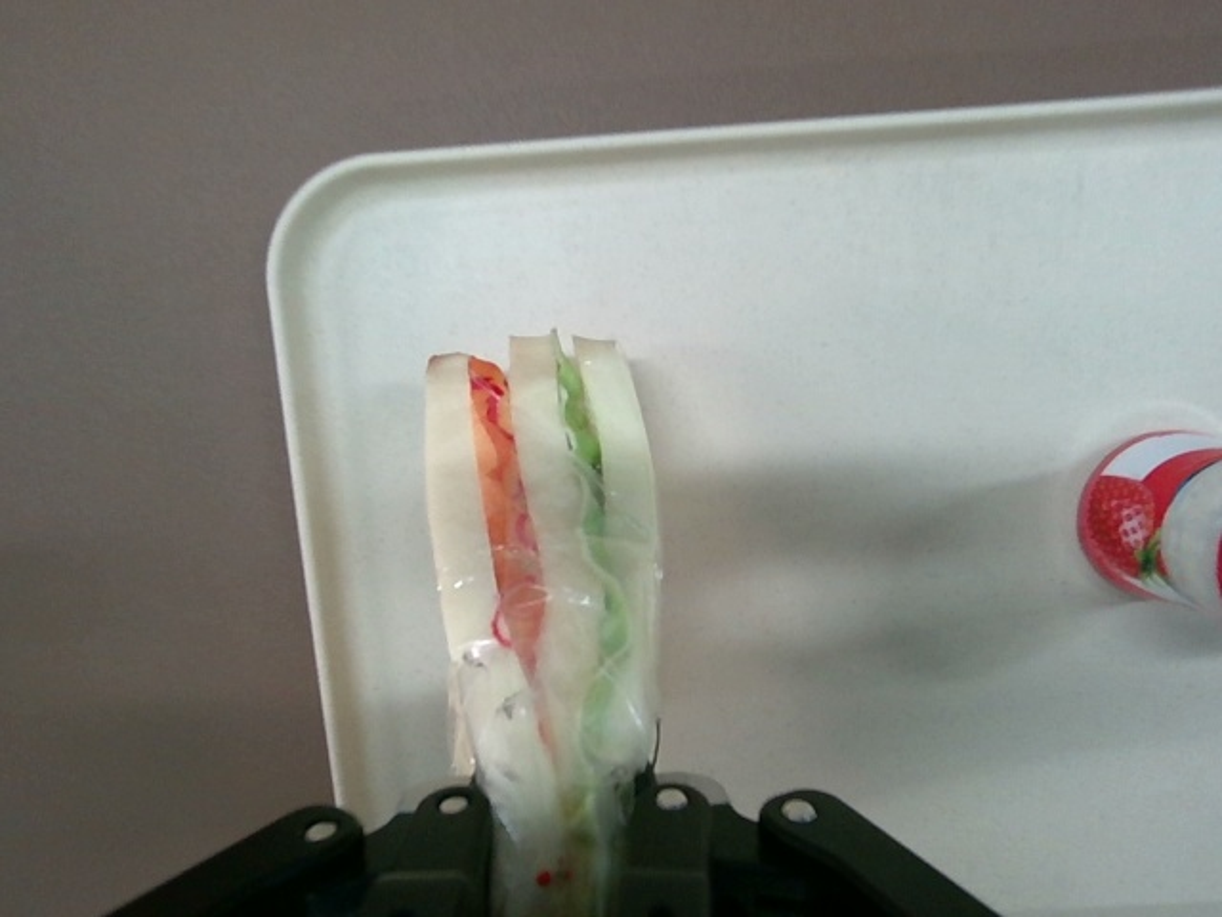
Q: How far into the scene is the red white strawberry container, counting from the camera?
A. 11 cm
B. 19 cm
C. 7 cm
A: B.
